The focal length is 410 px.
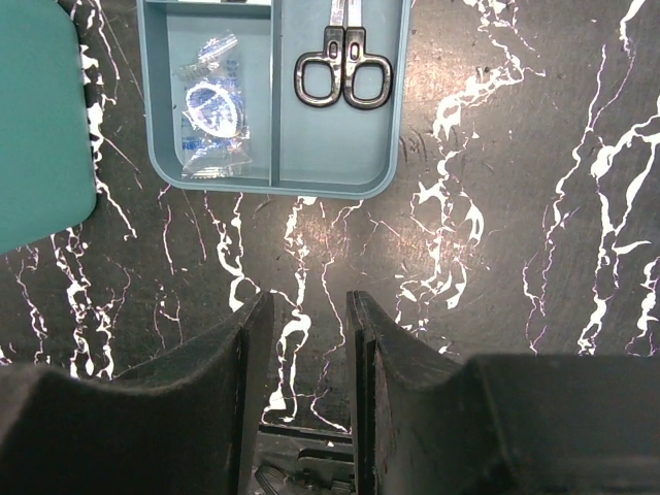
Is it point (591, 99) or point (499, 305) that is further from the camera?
point (499, 305)

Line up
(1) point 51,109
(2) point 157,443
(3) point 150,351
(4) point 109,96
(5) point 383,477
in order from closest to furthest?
1. (2) point 157,443
2. (5) point 383,477
3. (1) point 51,109
4. (4) point 109,96
5. (3) point 150,351

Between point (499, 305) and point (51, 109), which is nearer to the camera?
point (51, 109)

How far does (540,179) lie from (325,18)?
17.4 cm

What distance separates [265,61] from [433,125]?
0.117 meters

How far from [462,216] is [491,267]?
4.4 centimetres

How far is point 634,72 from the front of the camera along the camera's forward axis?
0.246m

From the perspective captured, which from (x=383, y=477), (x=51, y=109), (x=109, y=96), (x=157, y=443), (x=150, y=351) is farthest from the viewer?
(x=150, y=351)

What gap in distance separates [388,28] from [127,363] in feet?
1.066

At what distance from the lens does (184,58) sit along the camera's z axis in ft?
0.859

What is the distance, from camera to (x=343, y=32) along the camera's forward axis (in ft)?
0.822

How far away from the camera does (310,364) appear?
326mm

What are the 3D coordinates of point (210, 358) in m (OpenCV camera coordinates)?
(-0.024, 0.021, 0.081)

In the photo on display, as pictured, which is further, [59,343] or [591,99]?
[59,343]

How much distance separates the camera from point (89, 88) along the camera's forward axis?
27.4 centimetres

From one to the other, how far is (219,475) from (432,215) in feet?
0.776

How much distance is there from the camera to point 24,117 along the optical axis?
0.732ft

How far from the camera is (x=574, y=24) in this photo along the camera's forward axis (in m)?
0.241

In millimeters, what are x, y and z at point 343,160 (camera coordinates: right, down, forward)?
(9, -61, 274)

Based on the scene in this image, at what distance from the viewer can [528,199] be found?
0.274 metres

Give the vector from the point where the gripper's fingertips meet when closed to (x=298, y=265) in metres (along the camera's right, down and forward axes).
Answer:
(-0.016, -0.006, 0.152)

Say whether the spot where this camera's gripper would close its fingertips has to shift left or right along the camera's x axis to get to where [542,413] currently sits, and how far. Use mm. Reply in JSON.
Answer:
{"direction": "right", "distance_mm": 25}

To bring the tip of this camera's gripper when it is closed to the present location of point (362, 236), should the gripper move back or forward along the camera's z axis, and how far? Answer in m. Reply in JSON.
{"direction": "forward", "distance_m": 0.142}

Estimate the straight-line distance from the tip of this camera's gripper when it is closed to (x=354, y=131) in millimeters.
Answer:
154

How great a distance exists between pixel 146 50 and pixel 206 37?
39 millimetres

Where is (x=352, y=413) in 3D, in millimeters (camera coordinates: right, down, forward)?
(7, 53, 132)

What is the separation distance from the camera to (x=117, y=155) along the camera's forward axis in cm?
28.7
